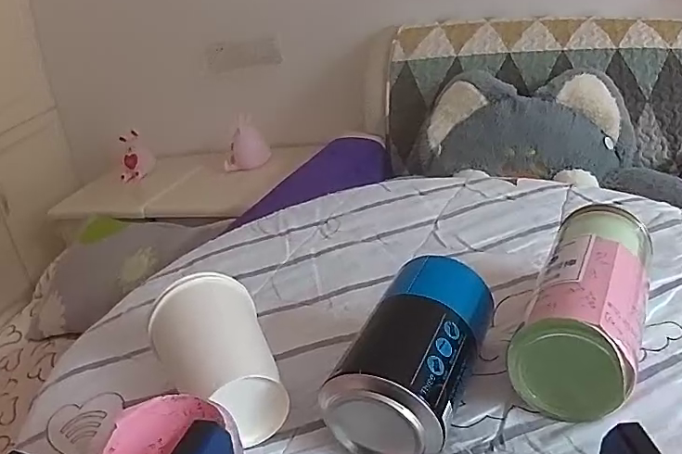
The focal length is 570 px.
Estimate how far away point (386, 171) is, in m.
1.19
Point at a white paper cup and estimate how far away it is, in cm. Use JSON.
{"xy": [204, 331], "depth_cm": 30.9}
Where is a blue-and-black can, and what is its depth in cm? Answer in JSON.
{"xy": [390, 393], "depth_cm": 25.7}
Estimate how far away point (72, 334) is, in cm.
123.3
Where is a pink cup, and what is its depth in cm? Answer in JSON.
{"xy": [147, 431], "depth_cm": 24.3}
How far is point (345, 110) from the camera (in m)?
1.48
